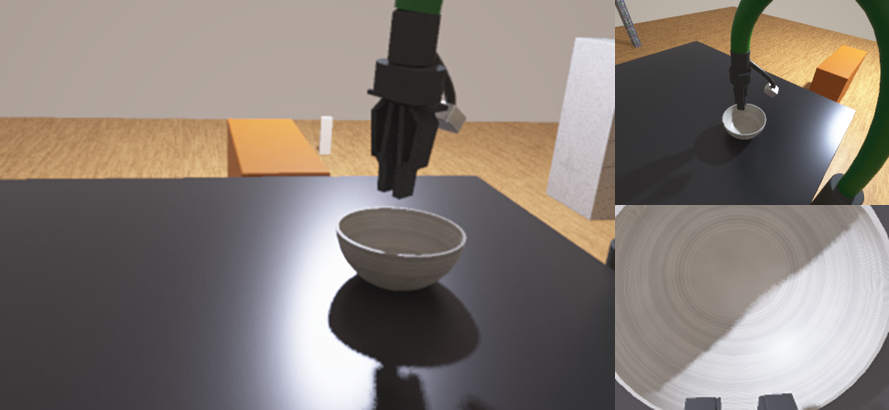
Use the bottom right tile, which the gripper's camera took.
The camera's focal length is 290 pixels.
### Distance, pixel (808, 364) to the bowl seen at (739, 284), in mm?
approx. 69 millimetres

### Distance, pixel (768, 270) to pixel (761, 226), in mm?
approx. 29 millimetres

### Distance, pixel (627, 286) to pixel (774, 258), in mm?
approx. 91 millimetres

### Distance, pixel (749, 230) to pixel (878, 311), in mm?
approx. 87 millimetres

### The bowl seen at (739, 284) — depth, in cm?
approx. 18.9 centimetres

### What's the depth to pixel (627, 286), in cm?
approx. 15.4 centimetres

